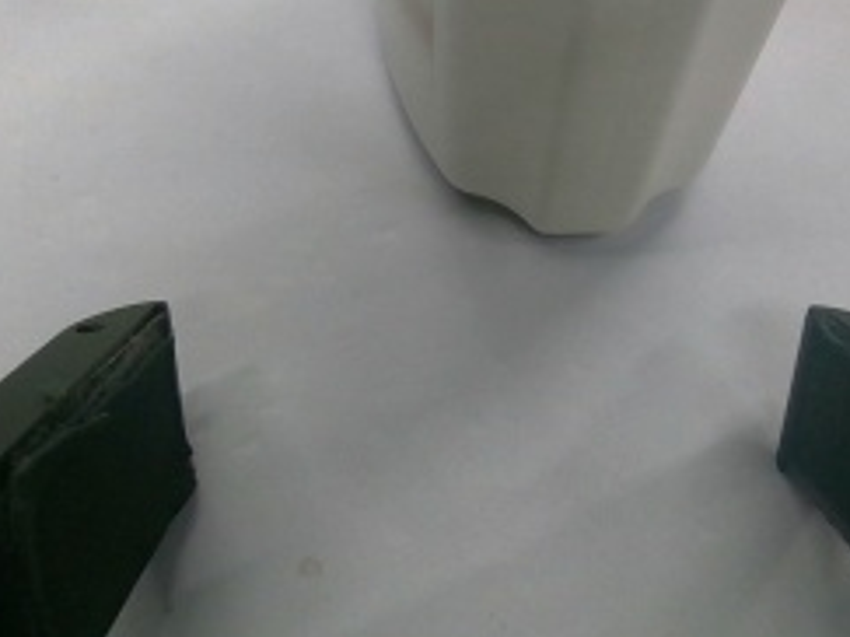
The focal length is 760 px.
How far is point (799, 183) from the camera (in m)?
0.12
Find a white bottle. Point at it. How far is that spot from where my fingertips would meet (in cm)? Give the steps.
Where the fingertips would meet: at (505, 374), depth: about 11.2 cm
White bottle: at (575, 47), depth: about 8.8 cm
Ahead = object depth - fingertip depth = 8.8 - 11.2 = -2.4 cm
Right of the fingertips: about 0.6 cm
Down from the fingertips: about -3.8 cm
Distance = sqrt(ahead^2 + right^2 + down^2) = sqrt((-2.4)^2 + 0.6^2 + (-3.8)^2) = 4.5 cm
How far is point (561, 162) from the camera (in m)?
0.10
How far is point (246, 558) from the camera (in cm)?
9.8
